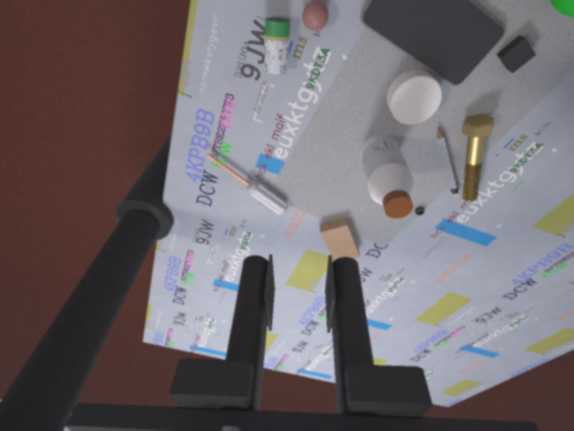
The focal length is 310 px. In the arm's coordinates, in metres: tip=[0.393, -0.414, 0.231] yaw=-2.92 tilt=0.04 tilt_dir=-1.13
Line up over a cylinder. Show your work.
Cylinder: at (413, 97)
Where the gripper would land: (305, 62)
Error right in the image ≈ 0.123 m
Error up in the image ≈ -0.031 m
Image right, in the arm's axes = (cos(yaw), sin(yaw)) = (cos(-2.92), sin(-2.92)) = (-0.976, -0.220)
Image up, in the arm's axes = (-sin(yaw), cos(yaw)) = (0.220, -0.976)
Move = error right · image right + error up · image up = 0.123 · (-0.976, -0.220) + (-0.031) · (0.220, -0.976) = (-0.127, 0.003) m
New position = tip + move = (0.393, -0.414) + (-0.127, 0.003) = (0.266, -0.411) m
Distance to move = √((-0.127)² + 0.003²) = 0.127 m
Lined up already (within 0.02 m)? 0.127 ≥ 0.02, so no
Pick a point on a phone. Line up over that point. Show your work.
Phone: at (436, 33)
Where the gripper would land: (305, 62)
Error right in the image ≈ 0.136 m
Error up in the image ≈ 0.029 m
Image right, in the arm's axes = (cos(yaw), sin(yaw)) = (cos(-2.92), sin(-2.92)) = (-0.976, -0.220)
Image up, in the arm's axes = (-sin(yaw), cos(yaw)) = (0.220, -0.976)
Move = error right · image right + error up · image up = 0.136 · (-0.976, -0.220) + 0.029 · (0.220, -0.976) = (-0.126, -0.058) m
New position = tip + move = (0.393, -0.414) + (-0.126, -0.058) = (0.267, -0.472) m
Distance to move = √((-0.126)² + (-0.058)²) = 0.139 m
Lined up already (within 0.02 m)? 0.139 ≥ 0.02, so no
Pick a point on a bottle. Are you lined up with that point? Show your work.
Bottle: at (387, 175)
Where the gripper would land: (305, 62)
Error right in the image ≈ 0.094 m
Error up in the image ≈ -0.093 m
Image right, in the arm's axes = (cos(yaw), sin(yaw)) = (cos(-2.92), sin(-2.92)) = (-0.976, -0.220)
Image up, in the arm's axes = (-sin(yaw), cos(yaw)) = (0.220, -0.976)
Move = error right · image right + error up · image up = 0.094 · (-0.976, -0.220) + (-0.093) · (0.220, -0.976) = (-0.112, 0.070) m
New position = tip + move = (0.393, -0.414) + (-0.112, 0.070) = (0.281, -0.344) m
Distance to move = √((-0.112)² + 0.070²) = 0.132 m
Lined up (within 0.02 m)? 0.132 ≥ 0.02, so no
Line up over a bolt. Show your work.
Bolt: at (474, 152)
Where the gripper would land: (305, 62)
Error right in the image ≈ 0.216 m
Error up in the image ≈ -0.100 m
Image right, in the arm's axes = (cos(yaw), sin(yaw)) = (cos(-2.92), sin(-2.92)) = (-0.976, -0.220)
Image up, in the arm's axes = (-sin(yaw), cos(yaw)) = (0.220, -0.976)
Move = error right · image right + error up · image up = 0.216 · (-0.976, -0.220) + (-0.100) · (0.220, -0.976) = (-0.233, 0.050) m
New position = tip + move = (0.393, -0.414) + (-0.233, 0.050) = (0.160, -0.364) m
Distance to move = √((-0.233)² + 0.050²) = 0.238 m
Lined up already (within 0.02 m)? 0.238 ≥ 0.02, so no
